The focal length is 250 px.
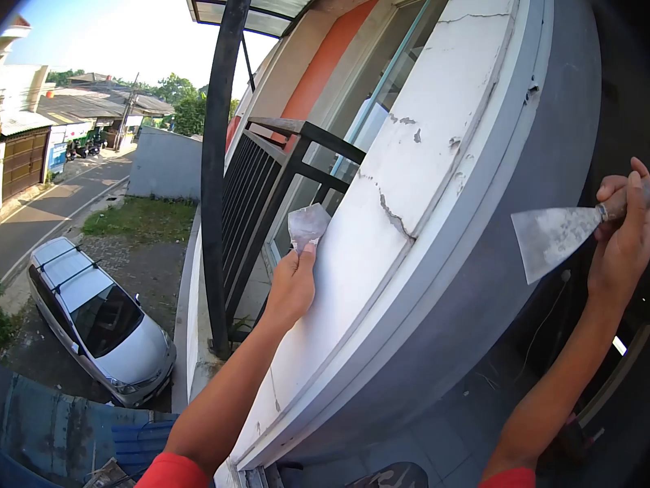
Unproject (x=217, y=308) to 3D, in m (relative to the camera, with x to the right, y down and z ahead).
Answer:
(-0.348, 0.209, 0.745)

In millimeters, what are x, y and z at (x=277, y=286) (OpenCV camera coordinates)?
(-64, 57, 330)

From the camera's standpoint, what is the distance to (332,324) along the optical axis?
32.0 cm

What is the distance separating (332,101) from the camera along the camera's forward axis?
1685mm

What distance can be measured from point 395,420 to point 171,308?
265.44 inches

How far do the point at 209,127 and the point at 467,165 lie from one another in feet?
1.727

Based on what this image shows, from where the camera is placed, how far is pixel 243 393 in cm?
26.3

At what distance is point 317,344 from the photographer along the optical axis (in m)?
0.332

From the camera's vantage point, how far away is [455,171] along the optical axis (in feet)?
0.741

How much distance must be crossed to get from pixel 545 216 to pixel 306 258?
310mm

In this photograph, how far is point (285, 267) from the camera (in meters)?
0.343

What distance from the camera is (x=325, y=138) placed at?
0.648m

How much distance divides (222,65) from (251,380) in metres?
0.616

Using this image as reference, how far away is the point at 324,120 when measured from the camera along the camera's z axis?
5.627ft

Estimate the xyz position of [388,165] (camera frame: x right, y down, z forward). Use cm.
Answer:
(8.3, -10.2, 31.0)

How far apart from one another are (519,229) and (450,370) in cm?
51.5

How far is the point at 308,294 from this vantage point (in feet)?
1.068
